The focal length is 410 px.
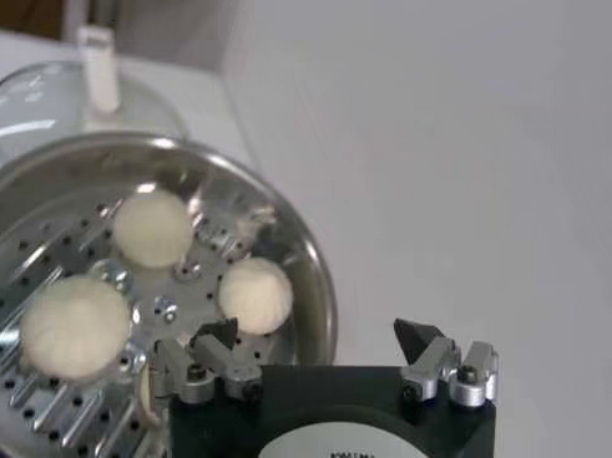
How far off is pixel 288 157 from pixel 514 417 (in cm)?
47.5

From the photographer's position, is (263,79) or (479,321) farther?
(263,79)

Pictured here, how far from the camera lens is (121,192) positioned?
419 millimetres

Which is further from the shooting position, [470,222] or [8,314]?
[470,222]

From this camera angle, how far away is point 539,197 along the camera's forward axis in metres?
0.369

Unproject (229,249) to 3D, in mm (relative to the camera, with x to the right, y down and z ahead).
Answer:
(-83, 22, 443)

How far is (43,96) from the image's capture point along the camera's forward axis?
2.038ft

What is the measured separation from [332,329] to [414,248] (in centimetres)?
17.5

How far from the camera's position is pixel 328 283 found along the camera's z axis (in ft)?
1.255

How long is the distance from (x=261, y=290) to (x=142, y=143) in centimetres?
17.8

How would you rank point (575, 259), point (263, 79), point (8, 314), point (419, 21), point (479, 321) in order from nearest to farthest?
point (8, 314) < point (575, 259) < point (479, 321) < point (419, 21) < point (263, 79)

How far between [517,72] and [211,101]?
1.933 feet

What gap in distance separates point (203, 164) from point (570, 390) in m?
0.395

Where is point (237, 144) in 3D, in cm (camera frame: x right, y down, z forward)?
(-13.1, -16.0, 77.7)

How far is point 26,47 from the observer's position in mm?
661

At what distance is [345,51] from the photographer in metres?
0.559

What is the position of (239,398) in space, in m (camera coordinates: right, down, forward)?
(-0.024, 0.062, 0.148)

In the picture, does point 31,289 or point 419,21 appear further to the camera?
point 419,21

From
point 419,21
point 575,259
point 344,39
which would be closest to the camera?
point 575,259

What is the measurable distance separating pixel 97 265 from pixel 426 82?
0.391 metres

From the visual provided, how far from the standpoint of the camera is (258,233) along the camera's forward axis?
17.06 inches

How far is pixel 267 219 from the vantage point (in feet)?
1.373

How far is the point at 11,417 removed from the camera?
0.275m
